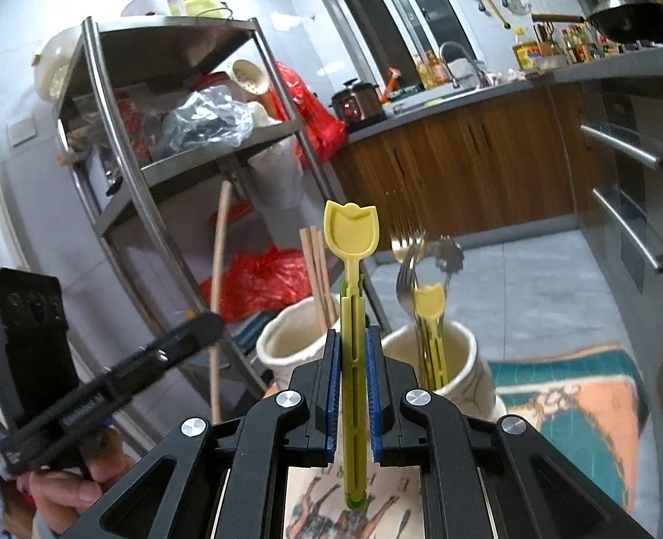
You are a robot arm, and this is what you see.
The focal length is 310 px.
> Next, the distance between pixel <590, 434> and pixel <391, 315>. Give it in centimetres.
122.7 cm.
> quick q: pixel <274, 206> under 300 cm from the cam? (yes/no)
Yes.
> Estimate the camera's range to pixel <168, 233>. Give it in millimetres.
496 mm.
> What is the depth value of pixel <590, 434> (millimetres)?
159 mm.
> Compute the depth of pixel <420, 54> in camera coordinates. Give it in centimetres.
166.5 cm.
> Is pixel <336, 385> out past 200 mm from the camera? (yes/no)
No.
